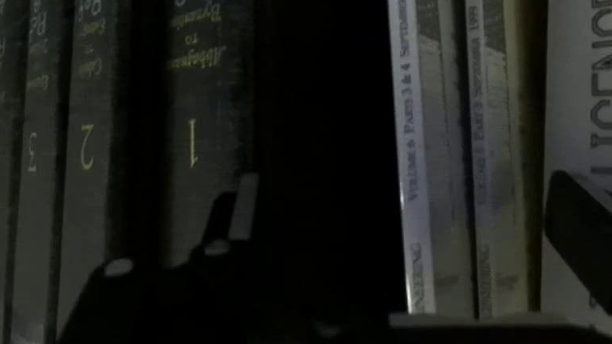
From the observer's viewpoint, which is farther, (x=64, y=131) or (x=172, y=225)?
(x=64, y=131)

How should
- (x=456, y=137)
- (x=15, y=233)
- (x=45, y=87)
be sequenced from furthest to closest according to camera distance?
(x=15, y=233), (x=45, y=87), (x=456, y=137)

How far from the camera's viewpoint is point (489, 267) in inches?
6.06

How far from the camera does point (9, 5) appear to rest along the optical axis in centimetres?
26.2

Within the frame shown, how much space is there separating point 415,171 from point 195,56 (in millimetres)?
81

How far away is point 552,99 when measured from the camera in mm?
168

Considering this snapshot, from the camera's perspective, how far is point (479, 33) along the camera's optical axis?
0.508ft

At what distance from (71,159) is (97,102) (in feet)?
0.088

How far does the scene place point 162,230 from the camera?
0.184 metres

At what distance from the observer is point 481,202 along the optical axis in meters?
0.153

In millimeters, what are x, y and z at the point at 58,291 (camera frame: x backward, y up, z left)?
(-213, -46, 95)

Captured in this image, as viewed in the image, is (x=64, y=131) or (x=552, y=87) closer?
(x=552, y=87)

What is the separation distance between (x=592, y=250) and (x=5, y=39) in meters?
0.266

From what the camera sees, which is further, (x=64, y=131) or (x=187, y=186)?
(x=64, y=131)

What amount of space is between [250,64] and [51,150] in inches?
4.05

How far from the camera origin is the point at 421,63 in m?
0.144

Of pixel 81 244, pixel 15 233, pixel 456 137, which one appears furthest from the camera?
pixel 15 233

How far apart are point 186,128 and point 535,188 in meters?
0.113

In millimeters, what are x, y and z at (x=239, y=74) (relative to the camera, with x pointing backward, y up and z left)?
(-164, 30, 20)

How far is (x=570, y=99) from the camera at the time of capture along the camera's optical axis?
0.165 metres

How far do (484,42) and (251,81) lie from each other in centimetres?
6.9

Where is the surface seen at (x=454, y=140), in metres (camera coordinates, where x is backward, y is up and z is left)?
(-0.151, 0.009, -0.041)

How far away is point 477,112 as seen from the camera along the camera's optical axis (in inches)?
6.07
